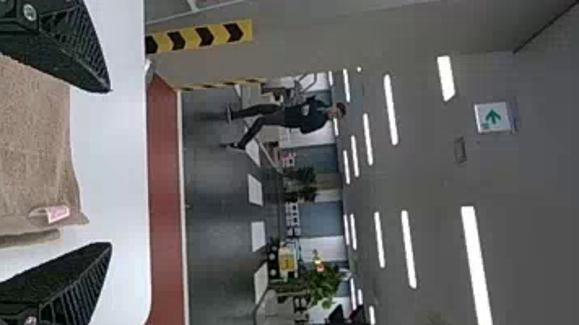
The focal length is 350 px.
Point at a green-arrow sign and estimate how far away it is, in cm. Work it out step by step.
Pixel: (491, 117)
Endpoints: (491, 103), (495, 131)
Apparent size = sqrt((495 - 491)^2 + (131 - 103)^2) = 28 px
Actual size ≈ 21.7 cm
Depth = focal length * actual size / apparent size = 350 * 21.7 / 28 = 271.2 cm
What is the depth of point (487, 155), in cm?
318.9
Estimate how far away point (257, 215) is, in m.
7.473
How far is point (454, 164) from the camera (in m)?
3.922
